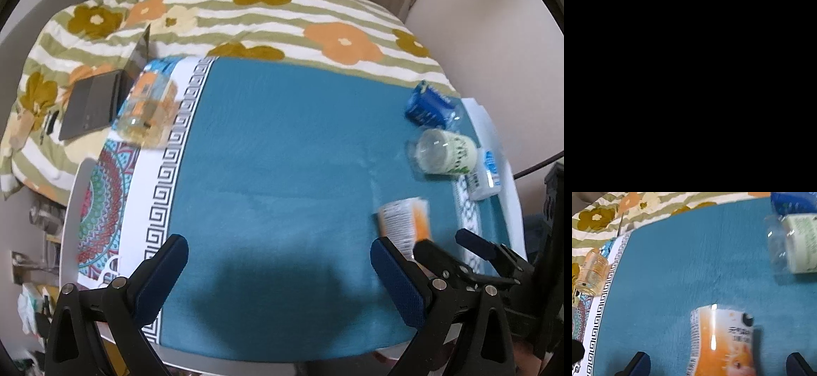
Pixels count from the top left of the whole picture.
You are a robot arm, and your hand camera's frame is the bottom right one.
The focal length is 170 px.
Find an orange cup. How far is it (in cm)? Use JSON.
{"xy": [723, 363], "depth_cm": 11.6}
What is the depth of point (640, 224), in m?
0.700
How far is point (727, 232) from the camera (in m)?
0.234
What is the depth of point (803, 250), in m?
0.130
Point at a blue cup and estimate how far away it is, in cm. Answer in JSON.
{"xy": [802, 195], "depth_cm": 15.0}
